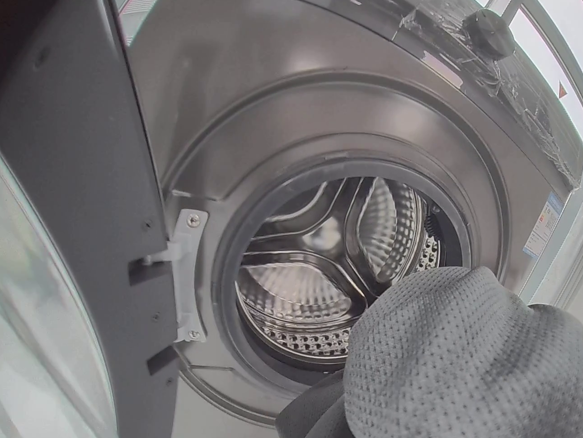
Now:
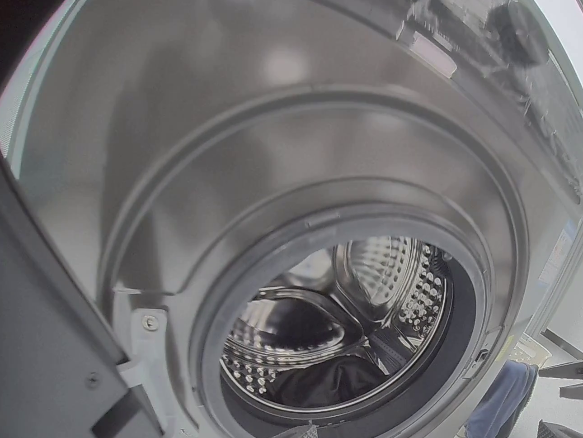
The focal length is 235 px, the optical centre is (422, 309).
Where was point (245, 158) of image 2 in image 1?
[287, 111]
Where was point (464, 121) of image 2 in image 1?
[444, 98]
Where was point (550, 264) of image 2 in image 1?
[537, 235]
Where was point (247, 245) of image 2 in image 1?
[280, 170]
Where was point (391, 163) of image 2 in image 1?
[388, 125]
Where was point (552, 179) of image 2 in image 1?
[530, 152]
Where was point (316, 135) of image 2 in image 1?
[335, 101]
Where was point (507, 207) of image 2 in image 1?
[487, 171]
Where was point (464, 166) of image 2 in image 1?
[446, 132]
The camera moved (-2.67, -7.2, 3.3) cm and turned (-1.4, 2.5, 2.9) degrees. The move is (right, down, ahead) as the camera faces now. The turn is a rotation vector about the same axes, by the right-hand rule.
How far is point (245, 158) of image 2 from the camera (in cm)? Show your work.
Same point in image 1: (287, 111)
Lens distortion: too large to triangulate
Depth by eye ≈ 8.8 cm
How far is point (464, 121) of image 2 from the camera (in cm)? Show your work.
Same point in image 1: (444, 98)
Lens distortion: too large to triangulate
Depth by eye ≈ 13.6 cm
